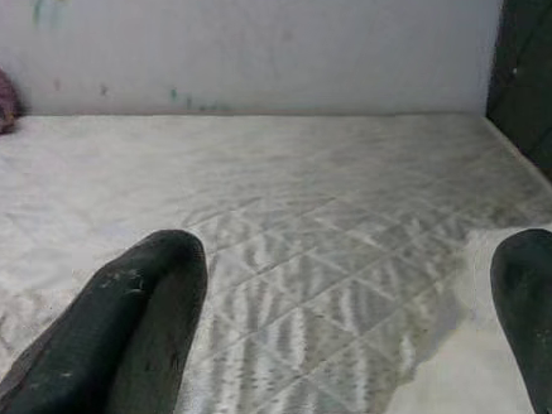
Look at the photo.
Q: The surface at (153, 298) nearer to the lens than the surface at (426, 403)? Yes or no?
A: Yes
Q: Need depth of the surface at (258, 333) from the camera. I need it in centimeters.
A: 65 cm
Q: The surface at (168, 235) vs the surface at (226, 230), which is nearer the lens?
A: The surface at (168, 235)
